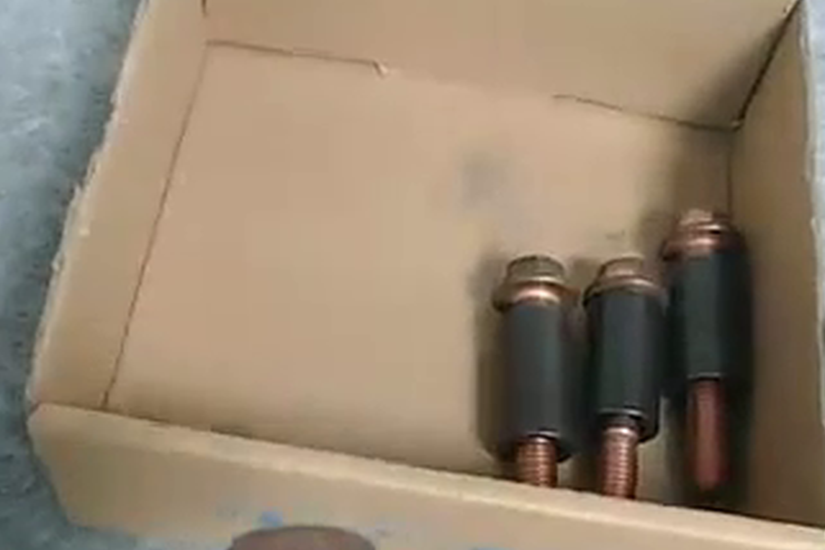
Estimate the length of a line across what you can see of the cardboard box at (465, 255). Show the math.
Physical size: about 15.7 cm
Edge pixels: (78, 191), (821, 314)
Apparent size = sqrt((821 - 78)^2 + (314 - 191)^2) = 753 px
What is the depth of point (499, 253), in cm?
29.9
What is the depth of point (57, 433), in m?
0.21
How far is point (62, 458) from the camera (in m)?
0.23
